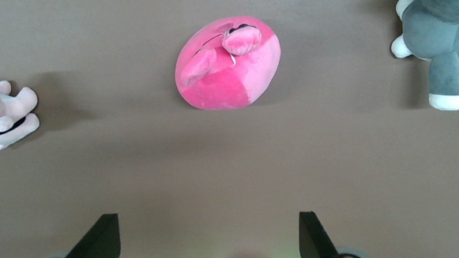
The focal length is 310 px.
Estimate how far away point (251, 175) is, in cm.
64.6
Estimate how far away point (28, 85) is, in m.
0.615
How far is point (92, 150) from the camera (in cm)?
64.4
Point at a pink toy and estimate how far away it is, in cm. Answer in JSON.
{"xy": [227, 62], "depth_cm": 43.7}
